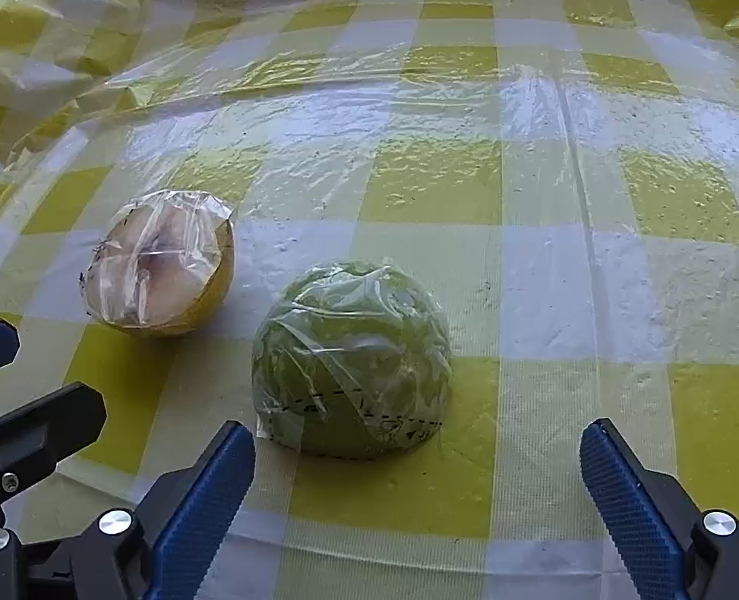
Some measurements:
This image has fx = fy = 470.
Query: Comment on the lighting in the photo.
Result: Bright, with glare on the shiny plastic.
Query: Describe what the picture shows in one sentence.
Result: An open gripper with blue-padded fingers faces a green, round item and a cut, yellow-skinned item, both wrapped in clear plastic, on a yellow and white checkered plastic tablecloth.
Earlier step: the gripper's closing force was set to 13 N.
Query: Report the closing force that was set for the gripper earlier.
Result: 13 N
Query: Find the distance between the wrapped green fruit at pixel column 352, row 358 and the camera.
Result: 4.5 inches
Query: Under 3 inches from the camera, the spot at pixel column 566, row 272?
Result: no
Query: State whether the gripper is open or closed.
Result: It is open.
